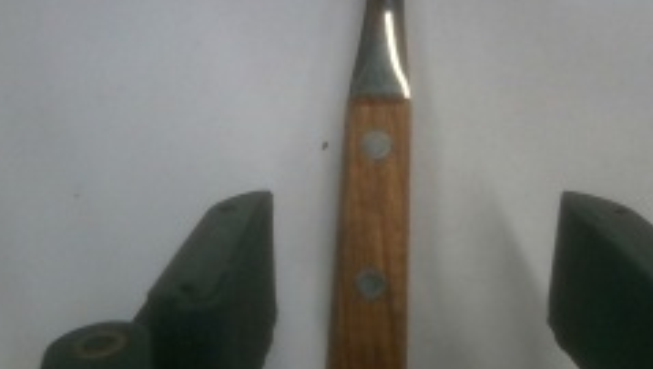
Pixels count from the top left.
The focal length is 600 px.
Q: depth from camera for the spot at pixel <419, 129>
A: 12.9 cm
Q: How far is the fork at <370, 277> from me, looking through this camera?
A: 11.1 cm
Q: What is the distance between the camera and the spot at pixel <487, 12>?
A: 13.4 cm
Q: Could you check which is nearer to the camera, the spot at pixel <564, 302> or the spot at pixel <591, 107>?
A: the spot at pixel <564, 302>
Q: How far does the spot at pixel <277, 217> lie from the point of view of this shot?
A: 12.8 cm
